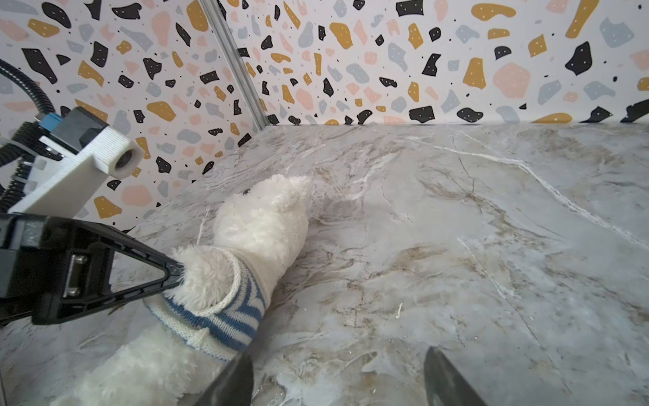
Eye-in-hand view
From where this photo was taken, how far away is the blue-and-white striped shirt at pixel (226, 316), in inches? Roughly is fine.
9

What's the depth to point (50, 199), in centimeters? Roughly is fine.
21

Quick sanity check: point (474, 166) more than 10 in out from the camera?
Yes

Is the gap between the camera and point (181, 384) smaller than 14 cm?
No

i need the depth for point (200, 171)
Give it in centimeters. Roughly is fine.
80

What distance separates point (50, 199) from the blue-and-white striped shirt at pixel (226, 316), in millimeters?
150

